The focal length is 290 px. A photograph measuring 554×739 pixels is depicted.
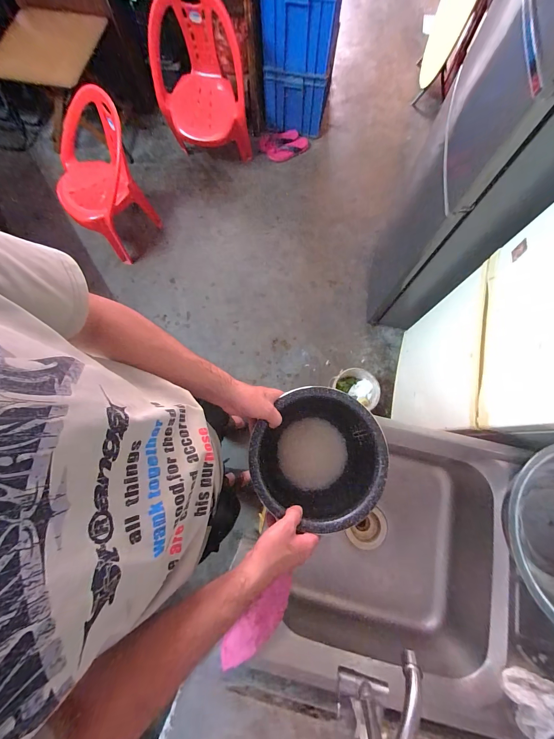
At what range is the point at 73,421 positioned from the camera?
0.713 feet

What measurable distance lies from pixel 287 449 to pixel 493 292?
703 mm

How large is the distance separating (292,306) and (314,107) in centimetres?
121.2

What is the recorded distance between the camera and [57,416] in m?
0.208

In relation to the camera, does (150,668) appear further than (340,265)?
No

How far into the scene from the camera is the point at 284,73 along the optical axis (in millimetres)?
1603

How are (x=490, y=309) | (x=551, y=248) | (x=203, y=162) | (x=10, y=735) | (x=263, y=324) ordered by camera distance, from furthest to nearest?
(x=203, y=162), (x=263, y=324), (x=490, y=309), (x=551, y=248), (x=10, y=735)

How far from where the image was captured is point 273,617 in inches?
21.82

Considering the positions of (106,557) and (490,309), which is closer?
(106,557)

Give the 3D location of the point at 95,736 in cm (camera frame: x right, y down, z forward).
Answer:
(-17.1, 34.6, 27.2)

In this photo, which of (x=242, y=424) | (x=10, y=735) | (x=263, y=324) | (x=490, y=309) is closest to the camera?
(x=10, y=735)

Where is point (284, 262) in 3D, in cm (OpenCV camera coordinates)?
(4.5, -63.2, 170.3)

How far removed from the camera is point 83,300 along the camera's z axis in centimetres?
33.3

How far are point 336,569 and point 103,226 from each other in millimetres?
1760

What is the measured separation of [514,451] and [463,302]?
1.857 feet

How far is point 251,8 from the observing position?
1387 millimetres

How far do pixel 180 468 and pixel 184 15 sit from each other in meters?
2.051

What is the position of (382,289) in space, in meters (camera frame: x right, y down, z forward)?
(0.577, -0.437, 1.583)

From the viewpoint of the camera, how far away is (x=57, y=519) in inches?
7.79

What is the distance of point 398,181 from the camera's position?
1.798 meters

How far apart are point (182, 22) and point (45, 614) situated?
2.157 m

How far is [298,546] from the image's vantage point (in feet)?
1.350

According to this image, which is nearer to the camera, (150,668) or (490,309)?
(150,668)
